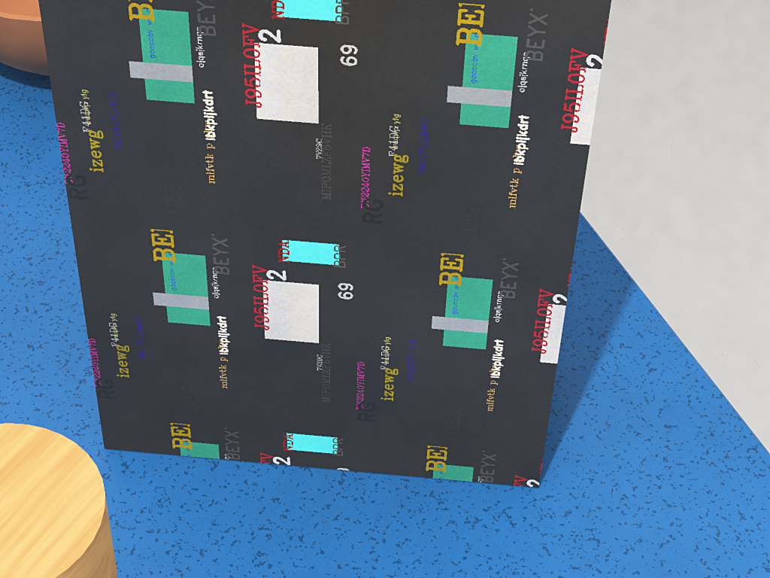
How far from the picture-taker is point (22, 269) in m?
0.58

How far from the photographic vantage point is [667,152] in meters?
2.02

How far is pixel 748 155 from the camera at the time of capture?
2.02 m

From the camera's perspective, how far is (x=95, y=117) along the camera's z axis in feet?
1.38

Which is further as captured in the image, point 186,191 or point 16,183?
point 16,183

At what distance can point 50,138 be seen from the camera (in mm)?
634

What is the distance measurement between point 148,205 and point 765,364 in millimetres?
1401

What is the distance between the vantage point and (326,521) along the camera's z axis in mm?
497

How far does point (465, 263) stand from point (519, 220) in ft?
0.07

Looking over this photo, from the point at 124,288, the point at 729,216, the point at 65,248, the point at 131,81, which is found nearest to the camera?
the point at 131,81

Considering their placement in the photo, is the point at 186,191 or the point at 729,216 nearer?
the point at 186,191

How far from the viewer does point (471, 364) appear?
0.47 metres

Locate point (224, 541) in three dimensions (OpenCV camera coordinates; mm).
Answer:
(-50, 79, 490)

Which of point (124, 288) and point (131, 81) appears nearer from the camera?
point (131, 81)

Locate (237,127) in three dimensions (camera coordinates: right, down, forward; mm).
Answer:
(-39, -43, 418)

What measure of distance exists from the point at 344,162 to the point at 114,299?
91 millimetres

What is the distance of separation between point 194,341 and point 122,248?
41 mm

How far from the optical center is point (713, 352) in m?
1.76

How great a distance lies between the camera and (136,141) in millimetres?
425

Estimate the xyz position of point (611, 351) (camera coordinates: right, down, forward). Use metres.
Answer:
(0.080, 0.022, 0.555)

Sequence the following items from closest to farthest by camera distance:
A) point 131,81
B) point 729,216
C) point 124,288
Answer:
point 131,81
point 124,288
point 729,216

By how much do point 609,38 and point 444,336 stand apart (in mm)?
1800

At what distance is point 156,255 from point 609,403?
17.3 cm
